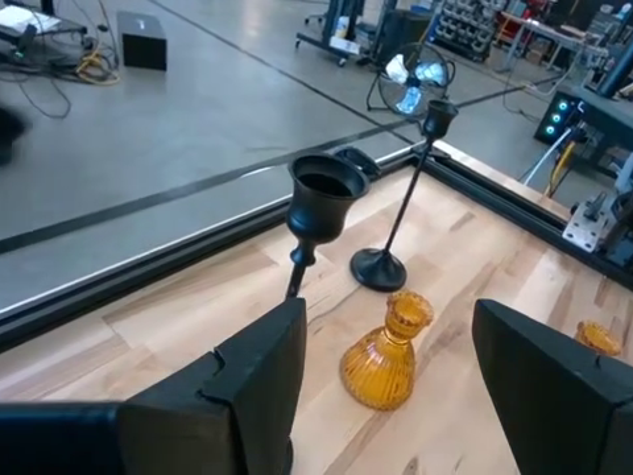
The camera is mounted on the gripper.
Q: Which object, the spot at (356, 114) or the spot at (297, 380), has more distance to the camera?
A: spot at (356, 114)
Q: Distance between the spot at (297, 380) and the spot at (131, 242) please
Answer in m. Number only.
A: 1.71
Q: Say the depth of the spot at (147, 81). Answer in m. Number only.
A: 2.82
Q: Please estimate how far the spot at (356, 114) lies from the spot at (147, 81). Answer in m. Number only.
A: 1.44
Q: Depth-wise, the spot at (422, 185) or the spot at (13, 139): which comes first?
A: spot at (422, 185)
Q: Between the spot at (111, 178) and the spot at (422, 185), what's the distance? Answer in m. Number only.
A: 1.64
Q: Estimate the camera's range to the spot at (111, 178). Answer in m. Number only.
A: 1.94
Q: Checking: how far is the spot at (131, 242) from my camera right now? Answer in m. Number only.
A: 1.66
